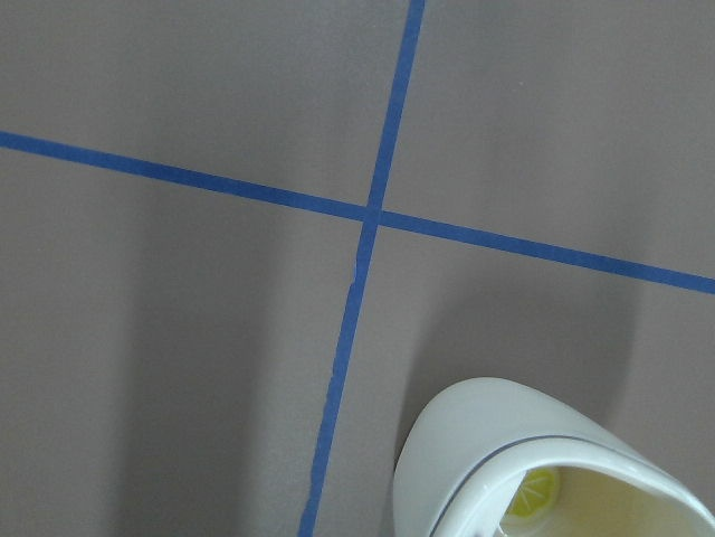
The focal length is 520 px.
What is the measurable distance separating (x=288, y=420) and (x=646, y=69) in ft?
1.08

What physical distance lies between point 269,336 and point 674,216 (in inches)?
11.07

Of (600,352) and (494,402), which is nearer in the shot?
(494,402)

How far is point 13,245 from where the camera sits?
334 millimetres

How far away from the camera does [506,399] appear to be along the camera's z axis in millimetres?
283

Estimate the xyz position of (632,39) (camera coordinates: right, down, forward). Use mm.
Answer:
(179, -148, 336)

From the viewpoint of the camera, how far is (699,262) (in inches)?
13.69

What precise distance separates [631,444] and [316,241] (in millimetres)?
256

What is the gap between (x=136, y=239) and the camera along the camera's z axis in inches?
13.21

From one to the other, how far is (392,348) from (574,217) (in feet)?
0.49

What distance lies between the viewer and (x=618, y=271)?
1.135 ft

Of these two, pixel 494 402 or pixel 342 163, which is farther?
pixel 342 163

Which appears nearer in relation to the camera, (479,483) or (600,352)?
(479,483)

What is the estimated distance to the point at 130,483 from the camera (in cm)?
34.6

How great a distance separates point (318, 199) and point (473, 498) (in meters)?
0.20

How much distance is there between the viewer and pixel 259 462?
348 millimetres

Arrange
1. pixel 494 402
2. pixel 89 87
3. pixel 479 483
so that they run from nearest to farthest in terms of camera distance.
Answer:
pixel 479 483
pixel 494 402
pixel 89 87

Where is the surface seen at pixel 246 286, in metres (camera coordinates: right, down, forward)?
(-0.074, 0.013, 0.340)

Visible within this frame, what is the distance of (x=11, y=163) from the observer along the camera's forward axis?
0.33 metres

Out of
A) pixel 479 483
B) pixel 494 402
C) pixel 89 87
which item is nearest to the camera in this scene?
pixel 479 483

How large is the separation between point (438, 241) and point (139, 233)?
195mm

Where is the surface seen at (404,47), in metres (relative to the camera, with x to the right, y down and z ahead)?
(0.030, -0.141, 0.332)

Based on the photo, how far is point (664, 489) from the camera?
215 millimetres
